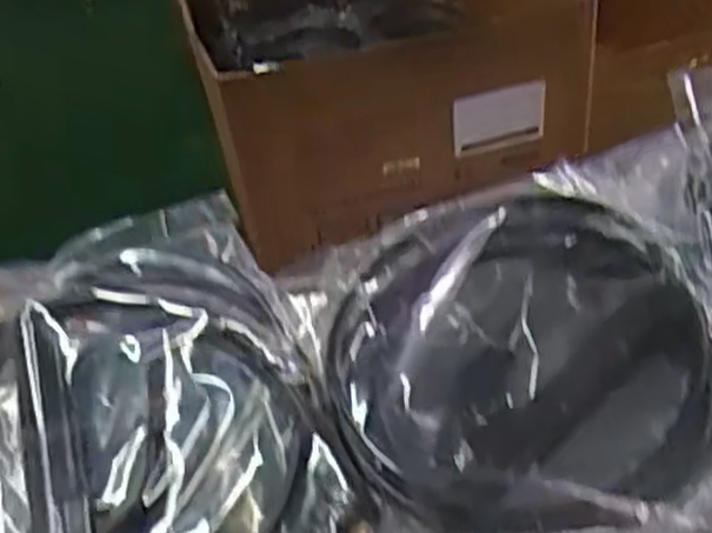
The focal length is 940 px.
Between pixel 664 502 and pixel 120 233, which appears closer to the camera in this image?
pixel 664 502

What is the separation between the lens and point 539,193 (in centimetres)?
60.7

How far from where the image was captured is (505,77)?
1.45 metres

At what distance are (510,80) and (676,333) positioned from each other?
3.309ft

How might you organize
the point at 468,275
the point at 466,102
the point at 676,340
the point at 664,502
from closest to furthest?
the point at 664,502 < the point at 676,340 < the point at 468,275 < the point at 466,102

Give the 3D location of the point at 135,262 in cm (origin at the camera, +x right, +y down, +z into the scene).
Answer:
(-12.7, -0.1, 56.9)

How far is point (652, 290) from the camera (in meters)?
0.52

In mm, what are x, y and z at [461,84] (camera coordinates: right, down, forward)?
(160, -270, 1436)

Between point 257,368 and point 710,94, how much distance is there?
1.301 ft

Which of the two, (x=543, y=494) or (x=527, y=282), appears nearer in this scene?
(x=543, y=494)

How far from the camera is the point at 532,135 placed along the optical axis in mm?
1546

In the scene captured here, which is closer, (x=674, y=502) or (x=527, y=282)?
(x=674, y=502)

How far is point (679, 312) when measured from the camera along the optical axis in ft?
1.66

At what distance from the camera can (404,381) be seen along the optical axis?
503mm

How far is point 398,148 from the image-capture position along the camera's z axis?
1.50 m

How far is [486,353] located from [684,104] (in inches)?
10.91

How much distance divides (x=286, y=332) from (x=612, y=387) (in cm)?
18.2

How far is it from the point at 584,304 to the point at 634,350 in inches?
1.83

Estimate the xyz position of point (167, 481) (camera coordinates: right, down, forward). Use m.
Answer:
(-0.096, 0.111, 0.487)

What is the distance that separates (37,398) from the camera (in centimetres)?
52.7

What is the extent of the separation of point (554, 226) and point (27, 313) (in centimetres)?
31.6

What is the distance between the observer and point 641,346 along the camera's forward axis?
1.655 feet

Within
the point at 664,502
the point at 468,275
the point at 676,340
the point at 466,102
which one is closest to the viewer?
the point at 664,502
